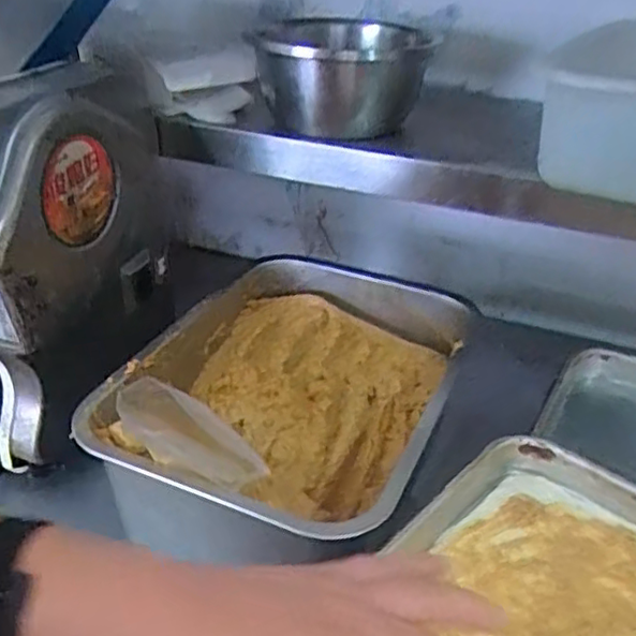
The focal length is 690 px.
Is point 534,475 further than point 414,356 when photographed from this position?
No

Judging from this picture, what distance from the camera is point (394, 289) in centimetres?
74.6

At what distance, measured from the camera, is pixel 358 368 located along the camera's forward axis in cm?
73.1

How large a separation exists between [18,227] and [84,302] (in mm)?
132

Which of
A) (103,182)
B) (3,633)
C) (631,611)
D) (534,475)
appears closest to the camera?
(3,633)

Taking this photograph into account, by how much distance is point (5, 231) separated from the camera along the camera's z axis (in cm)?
53.1

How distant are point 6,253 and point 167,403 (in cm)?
20.1

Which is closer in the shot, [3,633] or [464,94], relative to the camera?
[3,633]

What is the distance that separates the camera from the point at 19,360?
1.978 feet

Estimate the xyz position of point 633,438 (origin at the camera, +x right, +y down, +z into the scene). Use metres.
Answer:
(0.282, 0.107, 0.619)

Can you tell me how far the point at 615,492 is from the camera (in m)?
0.50

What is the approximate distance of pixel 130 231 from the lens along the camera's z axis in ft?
2.29

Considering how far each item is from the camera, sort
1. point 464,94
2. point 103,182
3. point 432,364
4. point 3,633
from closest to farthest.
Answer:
point 3,633
point 103,182
point 432,364
point 464,94

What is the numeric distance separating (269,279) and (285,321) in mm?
55

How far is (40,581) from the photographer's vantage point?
26.4 cm

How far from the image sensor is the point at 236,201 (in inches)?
40.96

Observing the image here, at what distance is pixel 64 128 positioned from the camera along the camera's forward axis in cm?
56.6

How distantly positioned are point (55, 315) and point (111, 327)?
11.6 centimetres

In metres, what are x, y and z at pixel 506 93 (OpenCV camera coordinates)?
(0.235, -0.279, 0.859)

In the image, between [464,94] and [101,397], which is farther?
[464,94]

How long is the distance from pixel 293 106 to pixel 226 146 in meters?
0.08

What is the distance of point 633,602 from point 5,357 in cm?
51.7

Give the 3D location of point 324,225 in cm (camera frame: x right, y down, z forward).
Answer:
(1.0, -14.1, 105.3)
